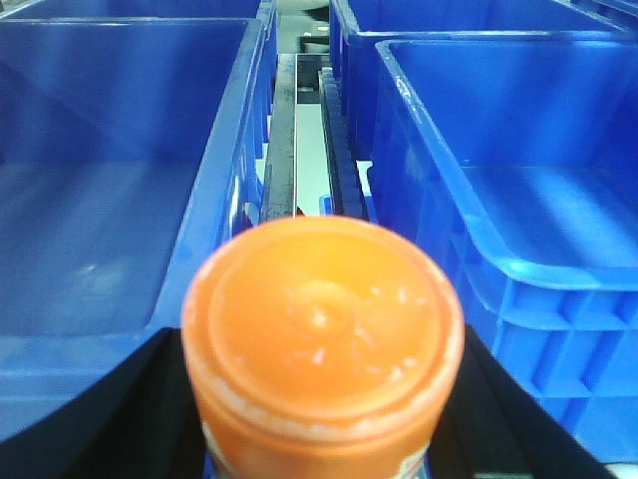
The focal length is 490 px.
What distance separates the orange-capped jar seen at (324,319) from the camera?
8.2 centimetres.

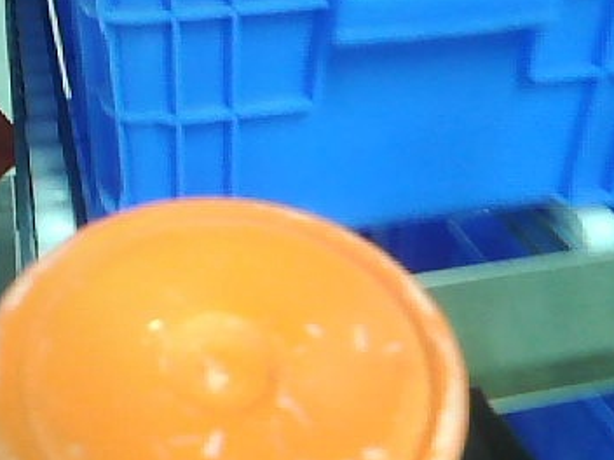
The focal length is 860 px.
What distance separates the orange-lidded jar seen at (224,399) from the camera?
8.2 centimetres.

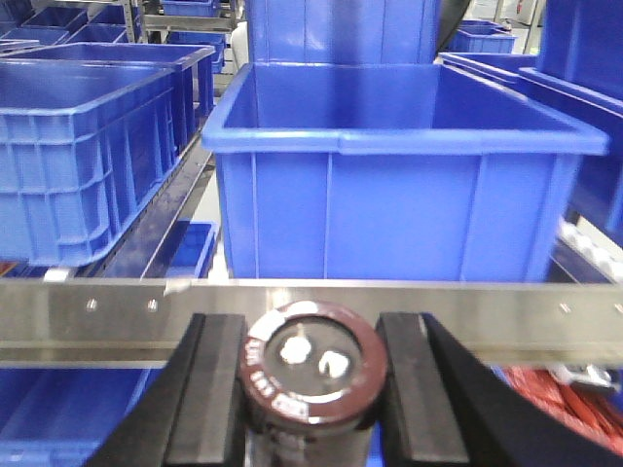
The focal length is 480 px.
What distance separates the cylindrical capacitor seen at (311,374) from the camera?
9.0 centimetres.

